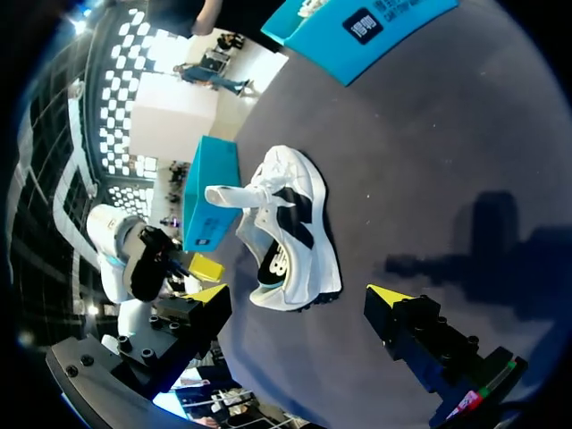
depth at the shoe seen at (x=290, y=223) (m): 0.253
pixel (x=315, y=96) z distance from camera (m): 0.332
which farther pixel (x=367, y=224) vs pixel (x=274, y=144): pixel (x=274, y=144)
depth to pixel (x=315, y=300) (m): 0.295
distance between the shoe seen at (x=290, y=223) and pixel (x=315, y=96) (m): 0.280
